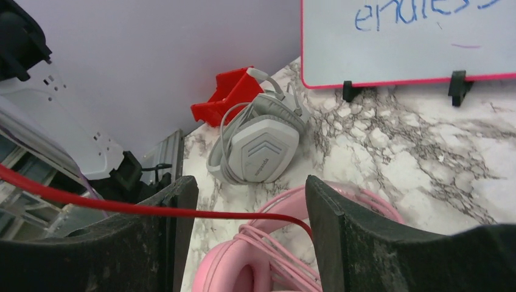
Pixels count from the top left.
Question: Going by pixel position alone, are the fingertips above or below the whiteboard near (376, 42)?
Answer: Below

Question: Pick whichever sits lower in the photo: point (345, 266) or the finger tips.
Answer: Point (345, 266)

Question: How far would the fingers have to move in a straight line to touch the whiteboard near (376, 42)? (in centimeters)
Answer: 35.1 centimetres

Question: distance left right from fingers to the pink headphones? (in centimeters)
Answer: Left 1.0 centimetres

